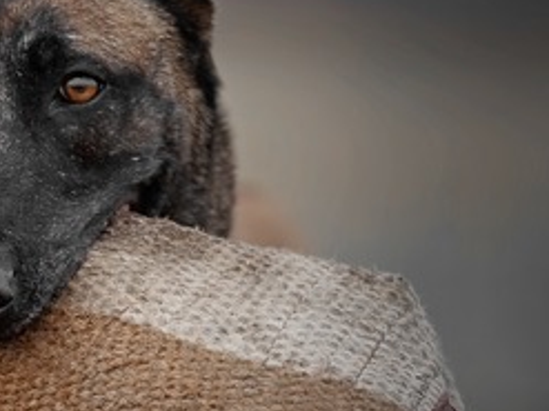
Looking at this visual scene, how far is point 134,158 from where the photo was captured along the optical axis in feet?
10.1

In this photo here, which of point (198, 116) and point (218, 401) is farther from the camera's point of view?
point (198, 116)

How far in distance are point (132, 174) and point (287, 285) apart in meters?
0.54

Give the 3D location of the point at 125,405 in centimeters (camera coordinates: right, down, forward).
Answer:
(-23, 31, 237)

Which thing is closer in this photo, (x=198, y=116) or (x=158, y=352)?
(x=158, y=352)

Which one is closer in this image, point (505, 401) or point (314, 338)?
point (314, 338)

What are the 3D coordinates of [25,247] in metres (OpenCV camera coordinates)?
(-0.42, 0.07, 2.60)

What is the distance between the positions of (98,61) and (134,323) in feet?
2.44

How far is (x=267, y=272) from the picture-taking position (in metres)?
2.68

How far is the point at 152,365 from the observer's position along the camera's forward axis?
2416 millimetres

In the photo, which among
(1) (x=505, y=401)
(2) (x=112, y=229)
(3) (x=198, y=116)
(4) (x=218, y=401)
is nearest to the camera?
(4) (x=218, y=401)

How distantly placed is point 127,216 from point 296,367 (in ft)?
1.83

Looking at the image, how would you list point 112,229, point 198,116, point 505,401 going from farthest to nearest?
1. point 505,401
2. point 198,116
3. point 112,229

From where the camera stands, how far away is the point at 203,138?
11.2 feet

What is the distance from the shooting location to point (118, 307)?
254 cm

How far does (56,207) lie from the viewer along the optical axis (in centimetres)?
276

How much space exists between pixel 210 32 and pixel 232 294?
1045 mm

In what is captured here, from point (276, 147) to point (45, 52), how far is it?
7622 millimetres

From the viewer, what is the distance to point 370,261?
8.86 metres

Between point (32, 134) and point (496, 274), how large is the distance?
23.2 ft

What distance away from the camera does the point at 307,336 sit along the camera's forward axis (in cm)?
254

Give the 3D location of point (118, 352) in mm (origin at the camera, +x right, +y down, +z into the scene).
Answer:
(-245, 233, 2449)

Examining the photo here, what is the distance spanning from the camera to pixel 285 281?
2672mm
